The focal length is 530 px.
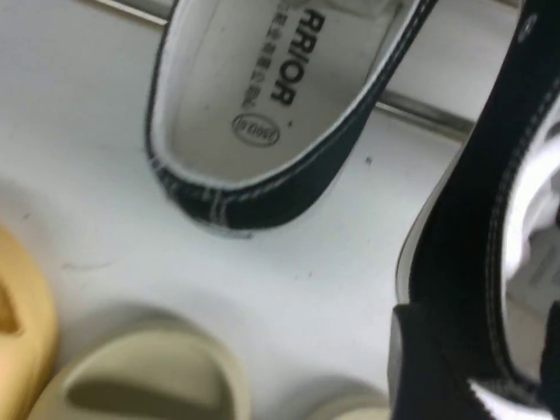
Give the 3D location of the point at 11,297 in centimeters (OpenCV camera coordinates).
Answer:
(-12.4, 4.0, 24.2)

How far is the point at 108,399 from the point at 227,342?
62 millimetres

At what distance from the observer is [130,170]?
274mm

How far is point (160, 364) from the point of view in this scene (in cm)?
25.6

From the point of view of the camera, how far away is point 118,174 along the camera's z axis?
10.77 inches

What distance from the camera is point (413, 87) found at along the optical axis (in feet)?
0.91

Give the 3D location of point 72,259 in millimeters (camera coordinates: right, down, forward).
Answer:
(-108, 26, 271)

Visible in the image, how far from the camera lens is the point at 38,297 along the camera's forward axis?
0.830ft

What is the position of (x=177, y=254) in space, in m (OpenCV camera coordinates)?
(-0.053, 0.023, 0.271)

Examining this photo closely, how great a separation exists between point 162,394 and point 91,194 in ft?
0.35

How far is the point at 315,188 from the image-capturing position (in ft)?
0.46

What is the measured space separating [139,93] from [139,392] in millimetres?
151

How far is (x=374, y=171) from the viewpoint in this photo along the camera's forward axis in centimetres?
27.4

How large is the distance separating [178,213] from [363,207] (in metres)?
0.10

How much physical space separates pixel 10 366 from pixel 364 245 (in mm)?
177

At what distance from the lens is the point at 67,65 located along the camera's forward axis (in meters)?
0.28

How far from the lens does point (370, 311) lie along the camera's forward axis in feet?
0.88

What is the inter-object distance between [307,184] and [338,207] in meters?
0.14
